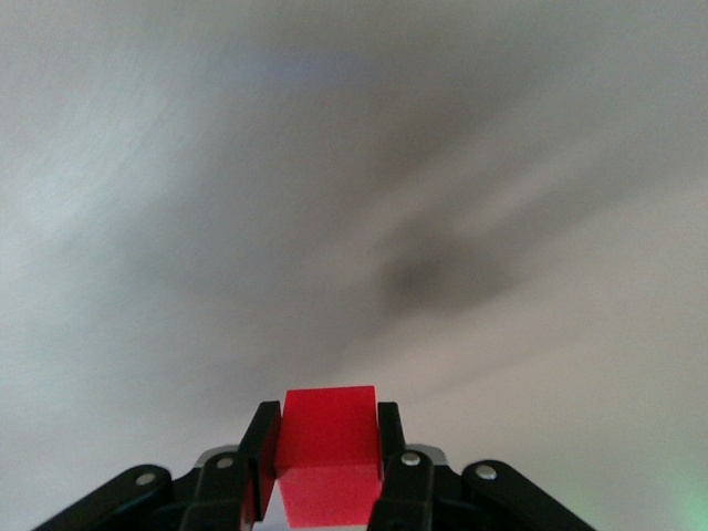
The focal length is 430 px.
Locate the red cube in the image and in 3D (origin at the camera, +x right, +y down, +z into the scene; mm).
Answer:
[328, 451], at (-9, 60, 137)

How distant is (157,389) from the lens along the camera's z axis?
26.9cm

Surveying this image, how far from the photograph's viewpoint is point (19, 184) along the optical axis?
177 millimetres

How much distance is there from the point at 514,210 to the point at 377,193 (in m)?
0.056

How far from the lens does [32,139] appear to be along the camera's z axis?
16.4 centimetres

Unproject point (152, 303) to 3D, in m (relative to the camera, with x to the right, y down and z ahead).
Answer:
(-0.105, 0.019, 0.219)

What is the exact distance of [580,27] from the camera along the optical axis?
131 millimetres

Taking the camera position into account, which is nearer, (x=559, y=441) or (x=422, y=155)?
(x=422, y=155)

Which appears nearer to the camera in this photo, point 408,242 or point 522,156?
point 522,156

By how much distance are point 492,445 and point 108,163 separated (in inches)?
11.01

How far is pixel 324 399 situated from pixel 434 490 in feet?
0.199

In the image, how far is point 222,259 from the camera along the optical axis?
19.7 centimetres

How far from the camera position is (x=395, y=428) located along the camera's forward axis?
13.7 centimetres

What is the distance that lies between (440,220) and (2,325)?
0.245 meters

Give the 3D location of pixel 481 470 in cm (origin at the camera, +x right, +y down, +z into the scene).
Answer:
(3.2, 5.2, 10.8)

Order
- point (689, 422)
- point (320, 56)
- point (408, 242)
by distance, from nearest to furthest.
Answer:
point (320, 56) → point (408, 242) → point (689, 422)

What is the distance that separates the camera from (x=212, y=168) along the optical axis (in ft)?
0.552

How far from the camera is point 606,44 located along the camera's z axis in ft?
0.438
